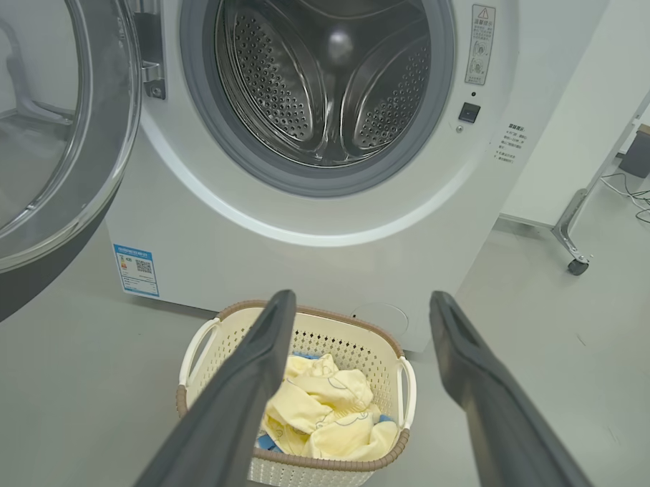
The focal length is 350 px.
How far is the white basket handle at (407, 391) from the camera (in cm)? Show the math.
Actual size ≈ 8.8 cm
Edges: (407, 360), (408, 428)
Size in pixels = √((408 − 407)² + (428 − 360)²) = 68 px
Depth = focal length × actual size ÷ size in pixels = 350 × 8.8 ÷ 68 = 45.3 cm
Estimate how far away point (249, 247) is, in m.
0.553
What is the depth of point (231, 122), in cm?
46.2
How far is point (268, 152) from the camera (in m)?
0.492
